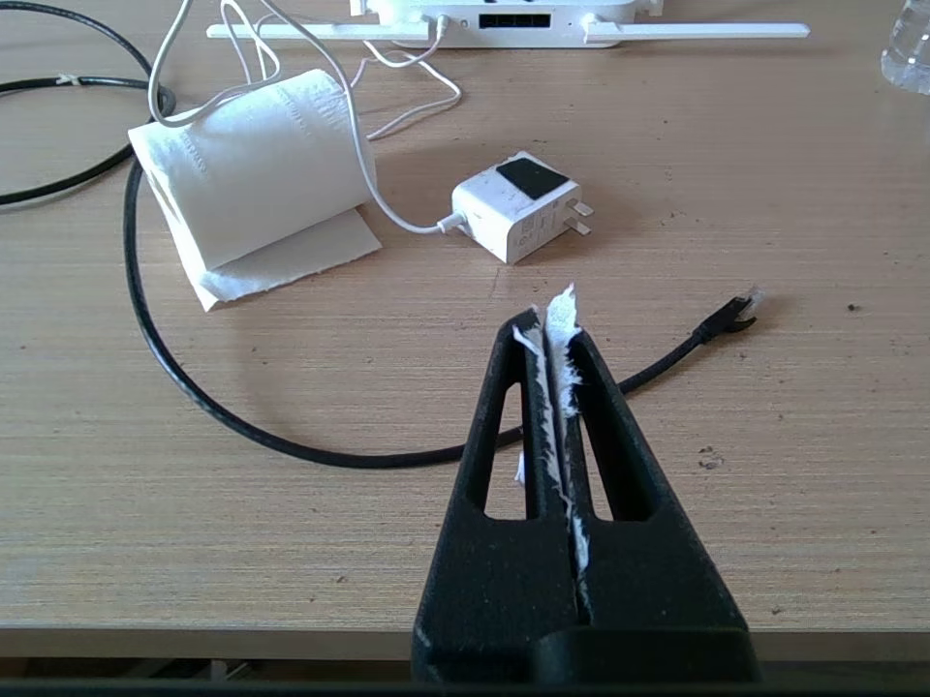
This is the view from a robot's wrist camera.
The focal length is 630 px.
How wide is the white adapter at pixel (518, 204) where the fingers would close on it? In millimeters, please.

64 mm.

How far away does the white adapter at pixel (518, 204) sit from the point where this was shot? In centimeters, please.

34 cm.

